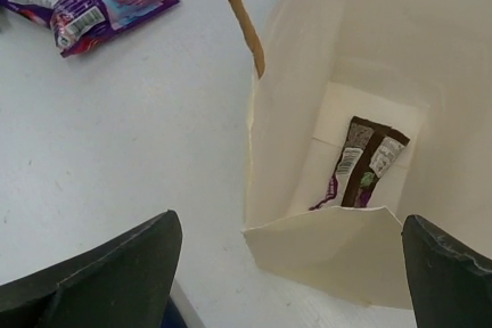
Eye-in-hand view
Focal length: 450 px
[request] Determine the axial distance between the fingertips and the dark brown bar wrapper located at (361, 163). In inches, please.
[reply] 7.8 inches
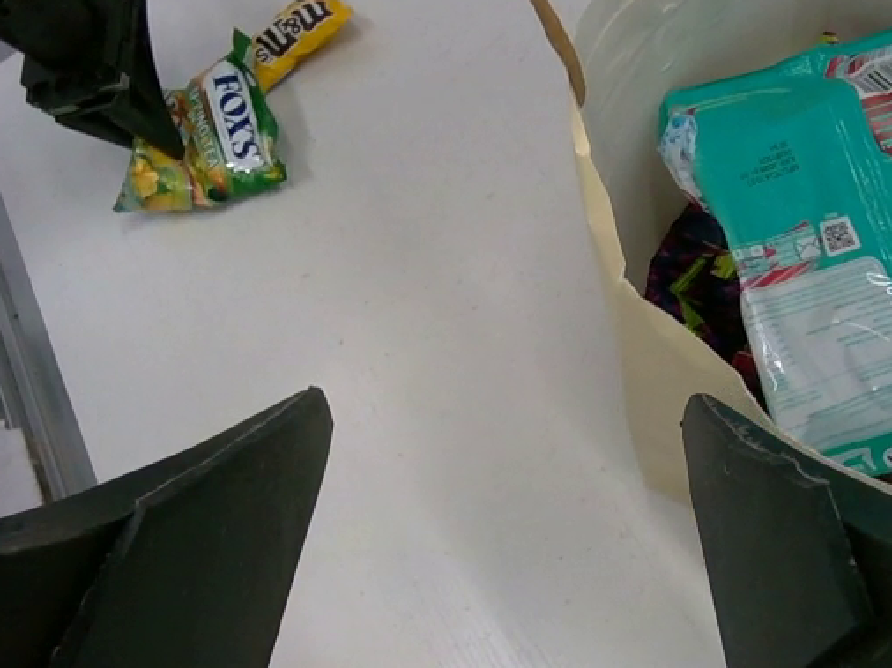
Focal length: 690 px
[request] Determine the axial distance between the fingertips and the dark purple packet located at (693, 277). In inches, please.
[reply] 5.1 inches
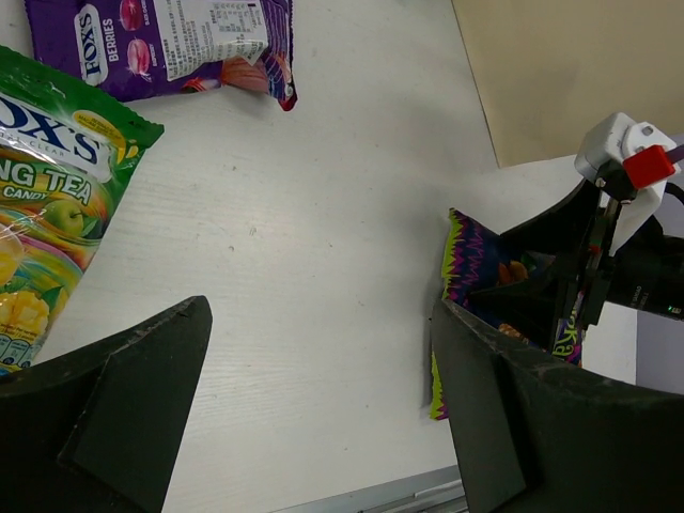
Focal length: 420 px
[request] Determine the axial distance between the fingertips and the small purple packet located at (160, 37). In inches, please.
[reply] 6.1 inches
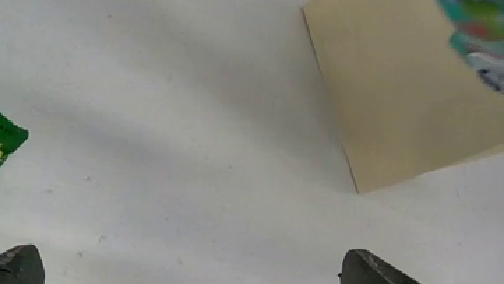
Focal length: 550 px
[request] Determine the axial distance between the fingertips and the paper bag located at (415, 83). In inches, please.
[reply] 12.2 inches
